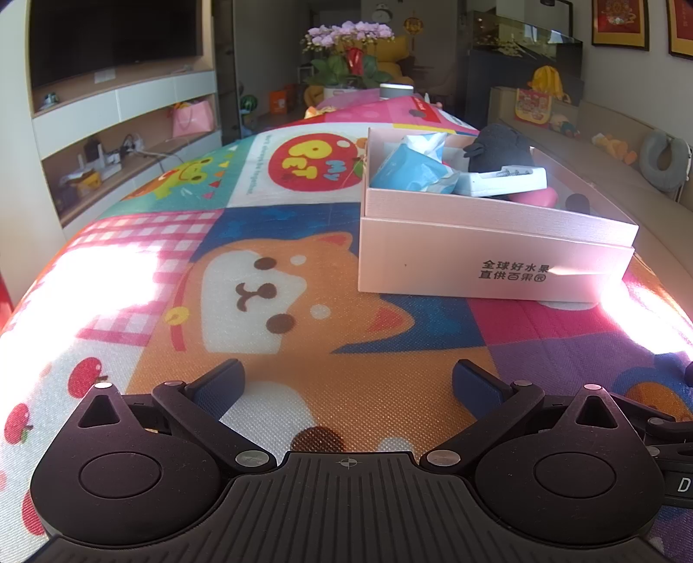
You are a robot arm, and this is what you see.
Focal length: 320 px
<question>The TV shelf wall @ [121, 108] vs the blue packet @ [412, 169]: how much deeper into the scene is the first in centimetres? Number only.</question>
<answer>101.8</answer>
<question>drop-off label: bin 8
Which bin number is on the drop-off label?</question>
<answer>The drop-off label says bin 8.</answer>
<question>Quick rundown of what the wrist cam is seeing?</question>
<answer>A living room seen from low over a surface covered in a colourful cartoon-print cloth, with the dark gripper along the bottom edge. An open box full of assorted items sits on the cloth to the right. Behind it are flowers, a sofa on the right and a TV above shelving on the left.</answer>
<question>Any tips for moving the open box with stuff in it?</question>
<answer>Keep it level so nothing spills.</answer>
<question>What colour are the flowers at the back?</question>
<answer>They're pale pink.</answer>
